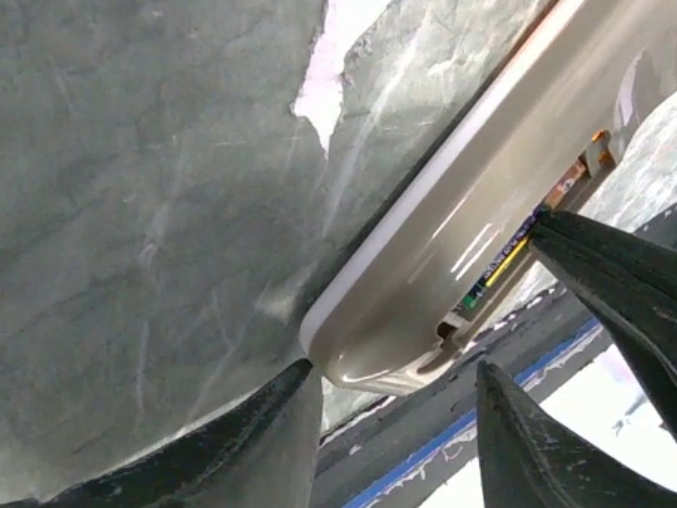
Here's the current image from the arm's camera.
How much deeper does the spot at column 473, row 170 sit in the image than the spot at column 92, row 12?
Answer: The distance from the camera to the spot at column 473, row 170 minus the distance to the spot at column 92, row 12 comes out to 4.7 cm.
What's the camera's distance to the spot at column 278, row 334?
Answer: The depth of the spot at column 278, row 334 is 14.1 cm.
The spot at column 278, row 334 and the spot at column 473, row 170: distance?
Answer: The distance of the spot at column 278, row 334 from the spot at column 473, row 170 is about 5.4 cm.
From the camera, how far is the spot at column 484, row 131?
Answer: Looking through the camera, the spot at column 484, row 131 is about 12.5 cm away.
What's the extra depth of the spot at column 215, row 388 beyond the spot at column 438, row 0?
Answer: The range offset of the spot at column 215, row 388 beyond the spot at column 438, row 0 is 2.8 cm.
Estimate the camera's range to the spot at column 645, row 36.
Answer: The range from the camera to the spot at column 645, row 36 is 12.5 cm.
